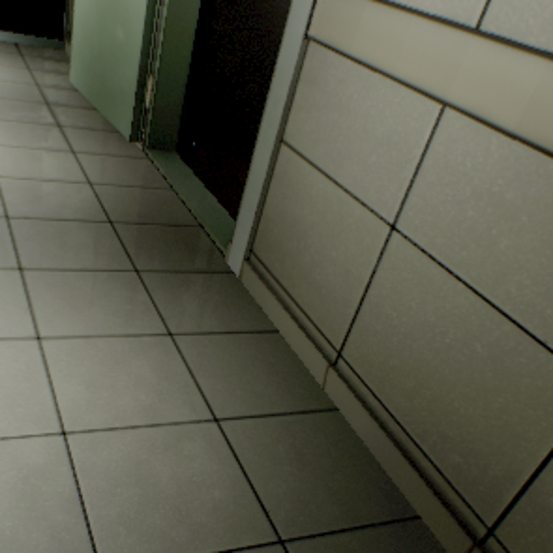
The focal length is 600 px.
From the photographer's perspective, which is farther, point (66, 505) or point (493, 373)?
point (493, 373)

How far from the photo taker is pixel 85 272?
254 centimetres

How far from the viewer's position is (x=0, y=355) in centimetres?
190

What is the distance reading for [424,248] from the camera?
1.89 meters

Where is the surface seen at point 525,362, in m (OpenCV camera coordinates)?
(0.61, 0.23, 1.56)

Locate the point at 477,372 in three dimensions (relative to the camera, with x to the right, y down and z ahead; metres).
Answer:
(0.53, 0.27, 1.68)

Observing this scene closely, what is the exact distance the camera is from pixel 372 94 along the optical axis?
7.02 feet

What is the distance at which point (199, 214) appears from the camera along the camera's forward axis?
3.38 m

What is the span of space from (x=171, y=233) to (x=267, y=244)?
2.18ft

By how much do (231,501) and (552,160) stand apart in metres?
1.16

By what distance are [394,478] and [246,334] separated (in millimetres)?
855

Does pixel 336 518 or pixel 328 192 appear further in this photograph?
pixel 328 192

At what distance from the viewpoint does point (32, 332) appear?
6.77ft

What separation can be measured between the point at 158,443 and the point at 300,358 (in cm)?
81

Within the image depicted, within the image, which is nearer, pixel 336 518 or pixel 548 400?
pixel 548 400

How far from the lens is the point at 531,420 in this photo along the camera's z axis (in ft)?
5.01

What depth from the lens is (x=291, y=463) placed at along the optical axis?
1832mm

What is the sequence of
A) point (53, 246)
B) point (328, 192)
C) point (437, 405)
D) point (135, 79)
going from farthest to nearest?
1. point (135, 79)
2. point (53, 246)
3. point (328, 192)
4. point (437, 405)

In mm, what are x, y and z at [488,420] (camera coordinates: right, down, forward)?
(555, 396, 1635)

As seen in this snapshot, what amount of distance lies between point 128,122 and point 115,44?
0.55 meters

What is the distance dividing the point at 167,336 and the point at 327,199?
0.77 m

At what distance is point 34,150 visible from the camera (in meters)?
3.67

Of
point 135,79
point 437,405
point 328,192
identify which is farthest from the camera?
point 135,79
